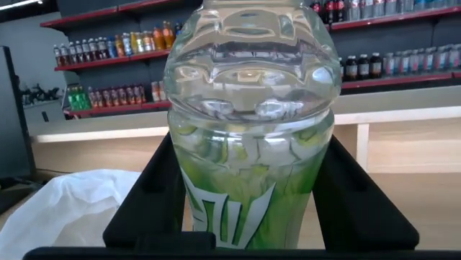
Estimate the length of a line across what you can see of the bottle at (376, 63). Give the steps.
True size ≈ 17.9 cm
Opposite edges: (376, 53), (376, 78)
Apparent size = 78 - 53 = 25 px
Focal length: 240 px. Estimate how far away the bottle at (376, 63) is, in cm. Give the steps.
Depth = focal length * true size / apparent size = 240 * 17.9 / 25 = 171.8 cm
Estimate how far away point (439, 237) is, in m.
0.345
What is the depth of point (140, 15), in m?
1.880
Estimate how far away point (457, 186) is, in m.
0.443
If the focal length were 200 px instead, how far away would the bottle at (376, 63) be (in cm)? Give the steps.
Depth = focal length * true size / apparent size = 200 * 17.9 / 25 = 143.2 cm
